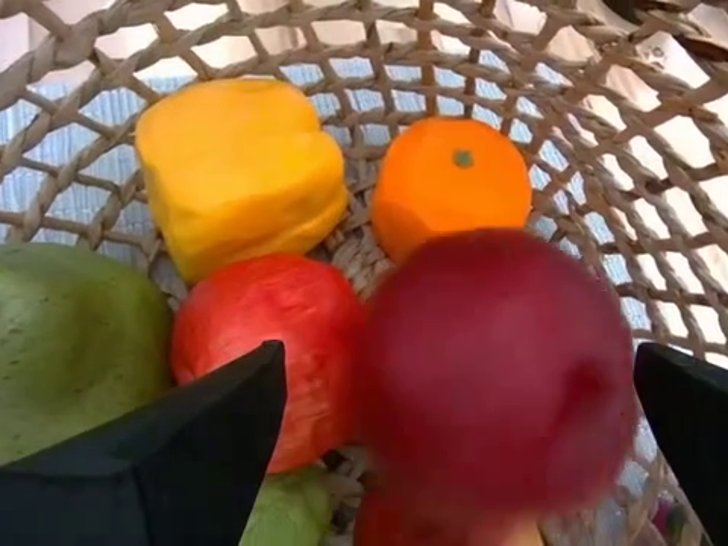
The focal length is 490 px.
Which way should the wrist shift in the image, right or left, to go from hovering above the pear at (32, 357) to hovering above the blurred red apple at (496, 372)?
Answer: right
Suppose the pear at (32, 357) gets towed away from the blurred red apple at (496, 372). Which side of the pear at (32, 357) is at the front, right or left?
Answer: left
